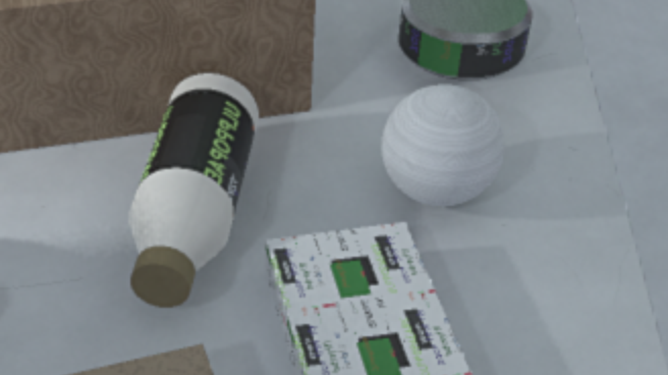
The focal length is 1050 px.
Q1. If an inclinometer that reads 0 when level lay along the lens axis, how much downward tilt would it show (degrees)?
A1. 40 deg

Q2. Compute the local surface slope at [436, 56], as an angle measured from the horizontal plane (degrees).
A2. 90 deg

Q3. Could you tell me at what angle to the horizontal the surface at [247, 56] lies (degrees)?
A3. 90 deg

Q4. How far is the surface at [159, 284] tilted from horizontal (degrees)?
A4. 90 deg

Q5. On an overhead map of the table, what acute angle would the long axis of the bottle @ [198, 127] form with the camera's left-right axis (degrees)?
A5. 85 deg

